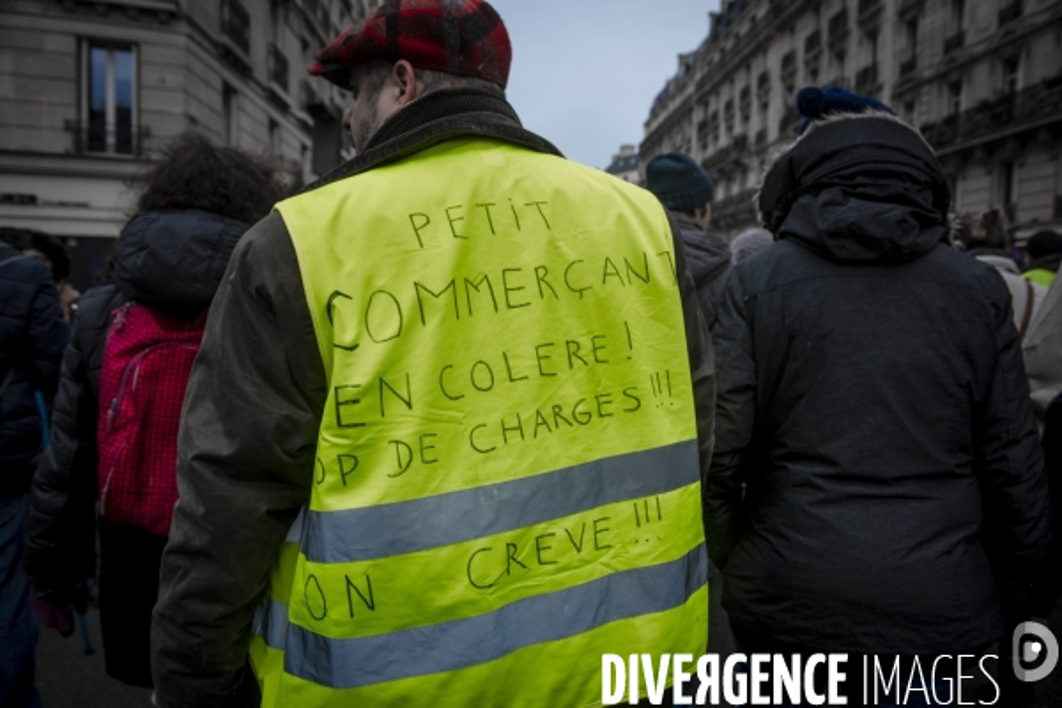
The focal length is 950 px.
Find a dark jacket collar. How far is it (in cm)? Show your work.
Location: (439, 128)
Opposite edges: (303, 190), (515, 112)
Size in the image = √((515 − 303)² + (190 − 112)²) = 226 px
Real size ≈ 29.7 cm
Distance from the camera = focal length × real size ÷ size in the image = 950 × 29.7 ÷ 226 = 124.8 cm
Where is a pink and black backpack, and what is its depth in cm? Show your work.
Location: (144, 413)
Opposite edges: (133, 524), (153, 310)
Size in the image = √((153 − 133)² + (524 − 310)²) = 215 px
Real size ≈ 40.2 cm
Distance from the camera = focal length × real size ÷ size in the image = 950 × 40.2 ÷ 215 = 177.6 cm
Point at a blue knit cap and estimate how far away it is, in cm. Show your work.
Location: (832, 105)
Opposite edges: (797, 105), (891, 108)
Size in the image = √((891 − 797)² + (108 − 105)²) = 94 px
Real size ≈ 17.8 cm
Distance from the camera = focal length × real size ÷ size in the image = 950 × 17.8 ÷ 94 = 179.9 cm
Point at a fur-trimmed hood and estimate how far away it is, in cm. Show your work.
Location: (857, 190)
Opposite edges: (761, 183), (949, 199)
Size in the image = √((949 − 761)² + (199 − 183)²) = 189 px
Real size ≈ 32.3 cm
Distance from the camera = focal length × real size ÷ size in the image = 950 × 32.3 ÷ 189 = 162.4 cm
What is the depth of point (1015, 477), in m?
1.601
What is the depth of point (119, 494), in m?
1.766
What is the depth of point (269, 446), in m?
1.167
